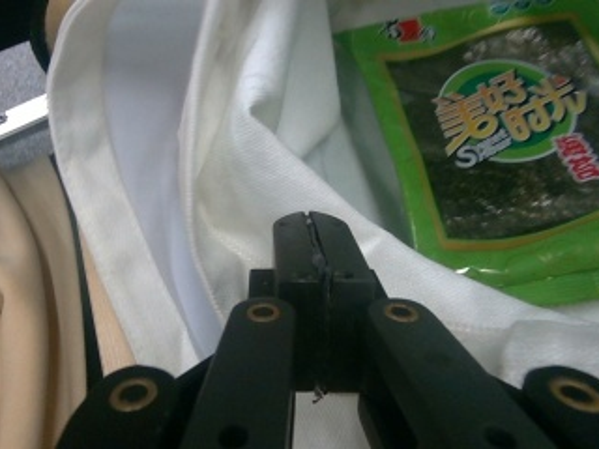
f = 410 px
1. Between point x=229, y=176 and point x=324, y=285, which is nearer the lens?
point x=324, y=285
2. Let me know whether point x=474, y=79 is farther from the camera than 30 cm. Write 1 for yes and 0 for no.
0
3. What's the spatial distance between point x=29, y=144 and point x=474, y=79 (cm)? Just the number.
123.0
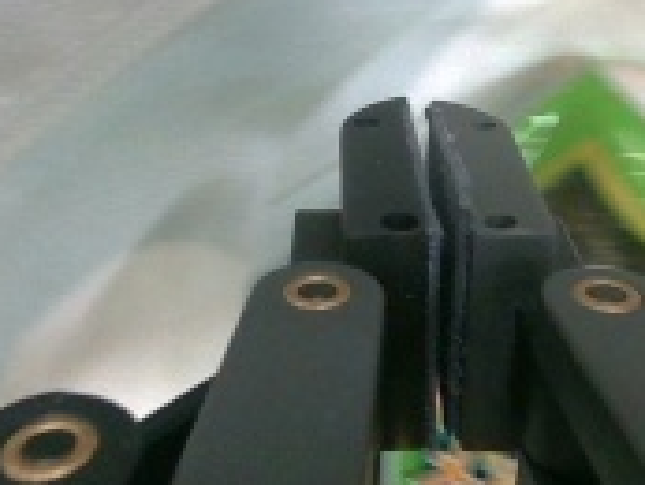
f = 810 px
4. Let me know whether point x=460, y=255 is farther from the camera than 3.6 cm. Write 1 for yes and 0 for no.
1
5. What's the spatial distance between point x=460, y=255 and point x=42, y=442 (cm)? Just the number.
4.5
